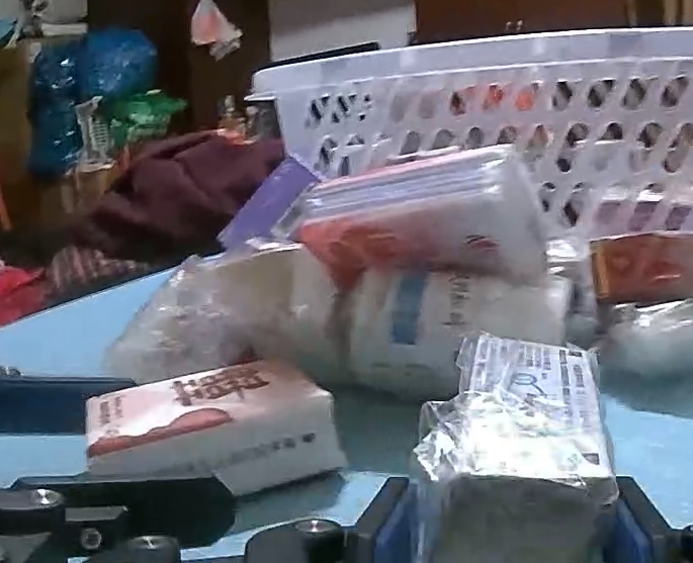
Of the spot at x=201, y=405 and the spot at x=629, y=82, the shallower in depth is the spot at x=201, y=405.
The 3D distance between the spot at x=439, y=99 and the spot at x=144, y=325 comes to 17cm.
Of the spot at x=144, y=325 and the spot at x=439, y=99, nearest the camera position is the spot at x=144, y=325.
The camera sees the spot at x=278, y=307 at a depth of 23cm.
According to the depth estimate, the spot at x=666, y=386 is 24cm from the camera.
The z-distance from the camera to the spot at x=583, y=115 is 30cm.
